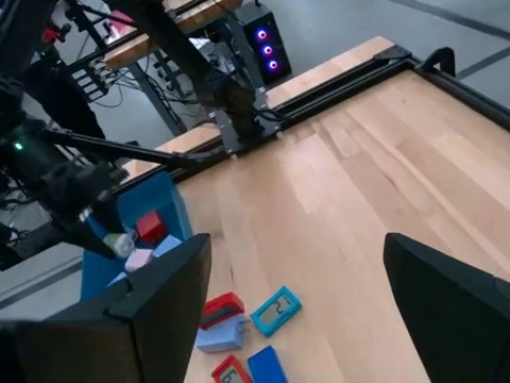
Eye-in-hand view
Question: Is the fingertip distance to the small blue digital clock @ [283, 304] shorter than 200 millimetres? (Y/N)
Answer: N

